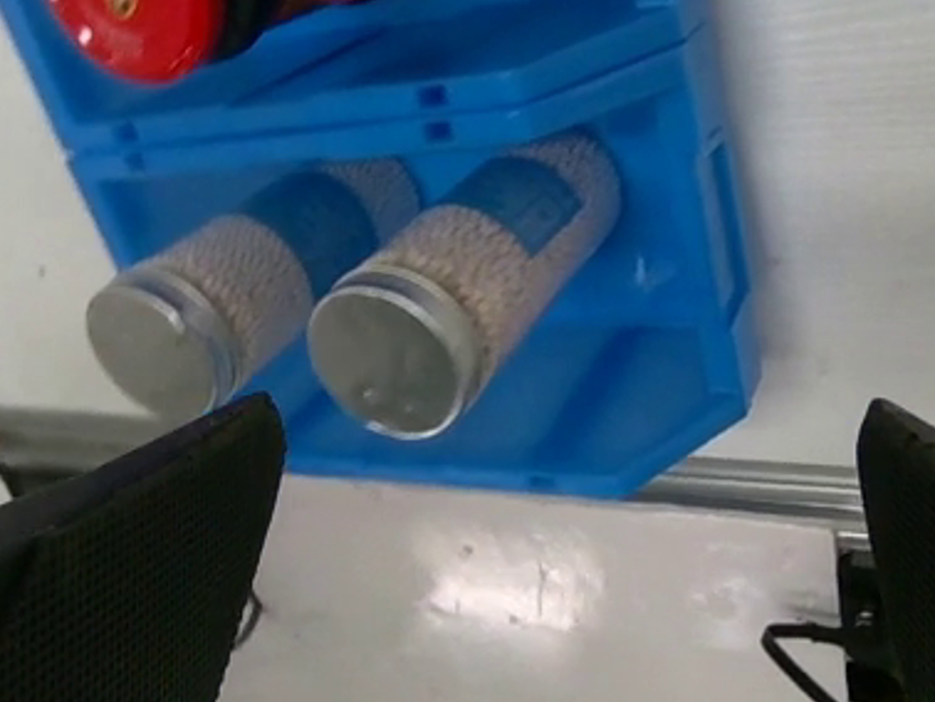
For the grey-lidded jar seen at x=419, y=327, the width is 5.3 cm.
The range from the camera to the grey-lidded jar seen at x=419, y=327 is 29.9 cm.
